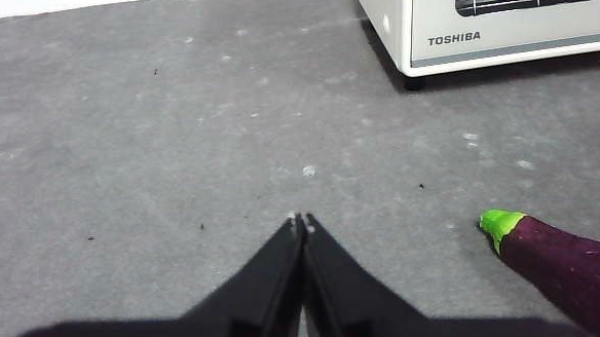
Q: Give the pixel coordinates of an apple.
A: Apple not visible
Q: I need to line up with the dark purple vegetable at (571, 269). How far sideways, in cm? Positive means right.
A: 12.4
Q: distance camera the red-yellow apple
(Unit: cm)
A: Can't see any red-yellow apple
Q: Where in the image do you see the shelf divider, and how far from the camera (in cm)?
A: Can't see any shelf divider
